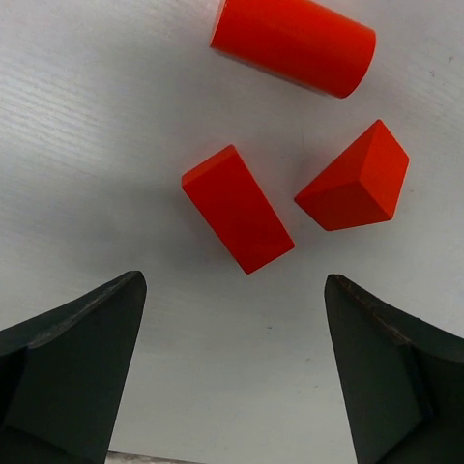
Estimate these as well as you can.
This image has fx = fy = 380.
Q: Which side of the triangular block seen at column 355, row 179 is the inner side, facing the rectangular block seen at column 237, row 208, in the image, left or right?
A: Left.
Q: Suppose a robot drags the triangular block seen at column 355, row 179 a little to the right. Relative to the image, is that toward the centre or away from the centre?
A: Away from the centre.
